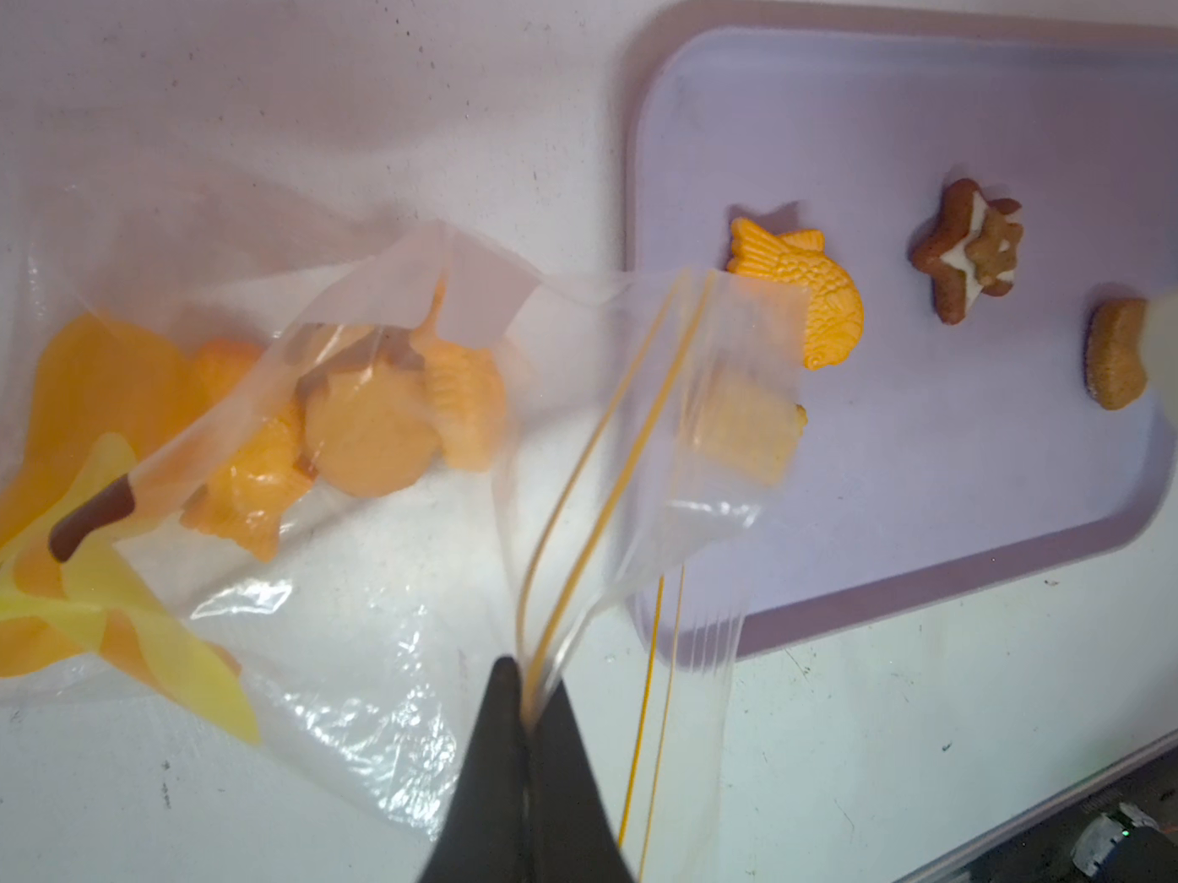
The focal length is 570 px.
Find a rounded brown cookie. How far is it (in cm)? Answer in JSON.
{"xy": [1115, 372], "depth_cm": 27.1}
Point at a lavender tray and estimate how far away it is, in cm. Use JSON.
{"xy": [969, 474], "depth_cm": 27.2}
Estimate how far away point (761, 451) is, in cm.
22.6
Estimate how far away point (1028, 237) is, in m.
0.253
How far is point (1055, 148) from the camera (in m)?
0.247
